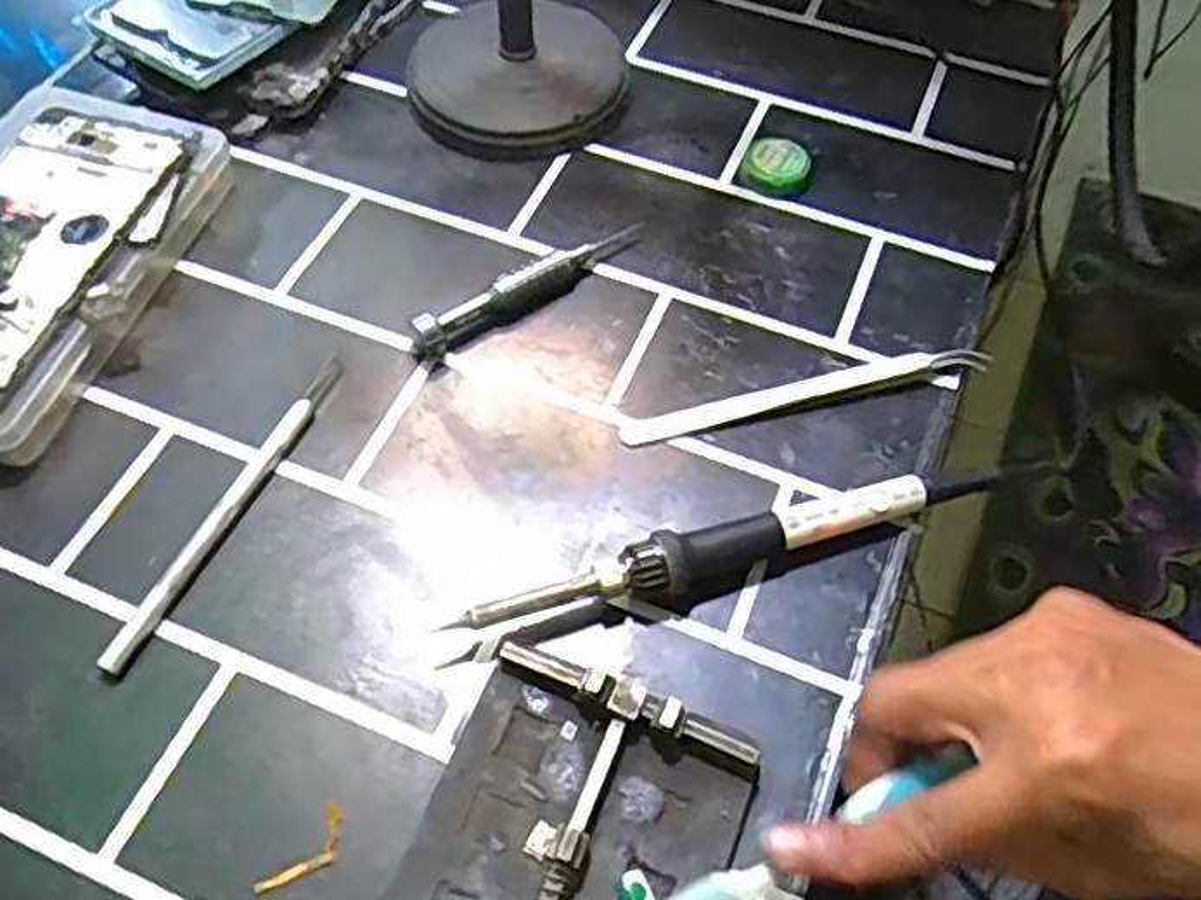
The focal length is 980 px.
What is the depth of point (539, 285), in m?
0.407
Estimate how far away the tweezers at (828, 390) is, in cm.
39.0
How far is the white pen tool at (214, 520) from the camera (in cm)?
35.6
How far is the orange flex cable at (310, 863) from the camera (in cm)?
29.3
